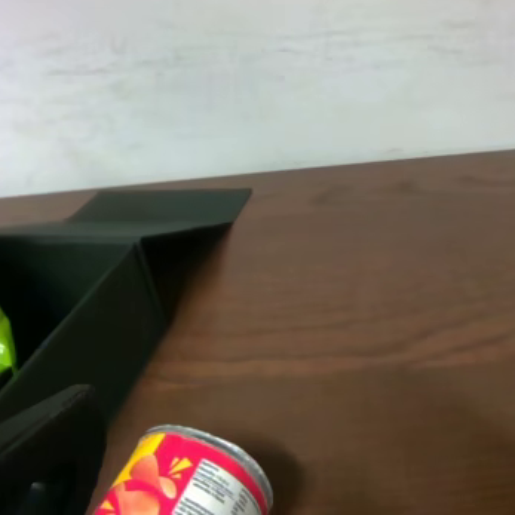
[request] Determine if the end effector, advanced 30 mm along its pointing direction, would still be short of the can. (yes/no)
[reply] yes
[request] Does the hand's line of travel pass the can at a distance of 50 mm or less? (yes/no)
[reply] no
